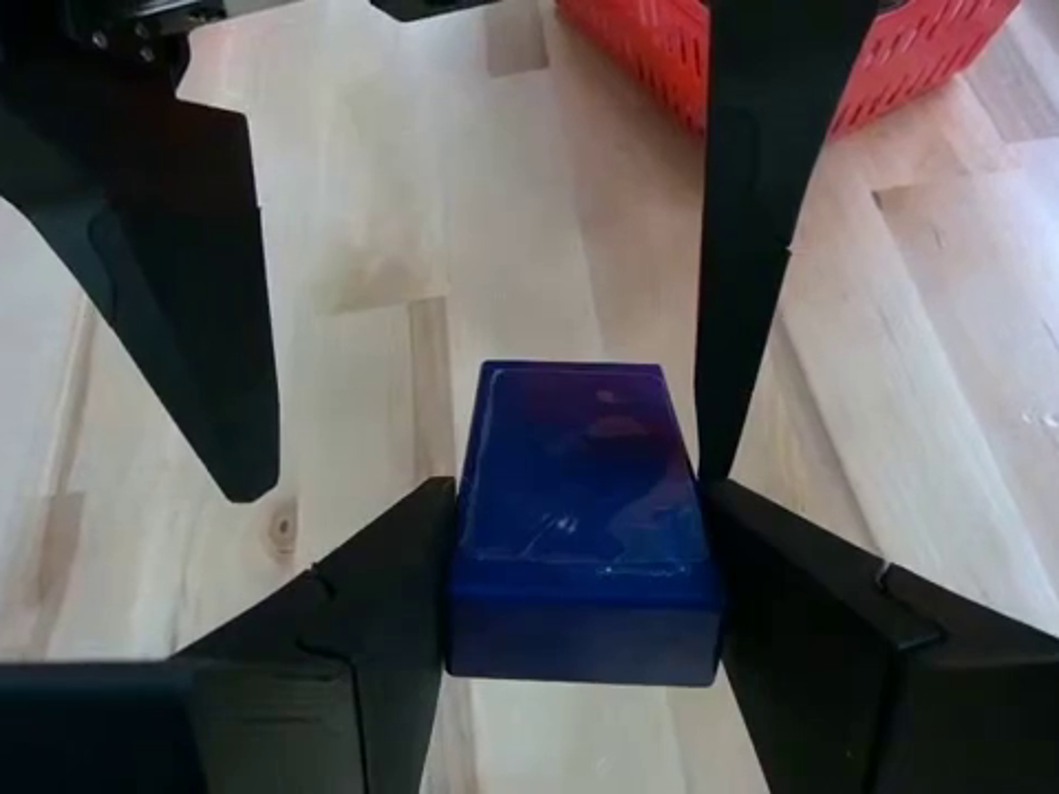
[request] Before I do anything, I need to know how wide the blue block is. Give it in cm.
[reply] 3.1
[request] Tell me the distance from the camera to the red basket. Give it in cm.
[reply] 19.7
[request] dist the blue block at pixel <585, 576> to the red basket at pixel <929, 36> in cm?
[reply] 19.5
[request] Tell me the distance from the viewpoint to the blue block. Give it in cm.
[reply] 8.6
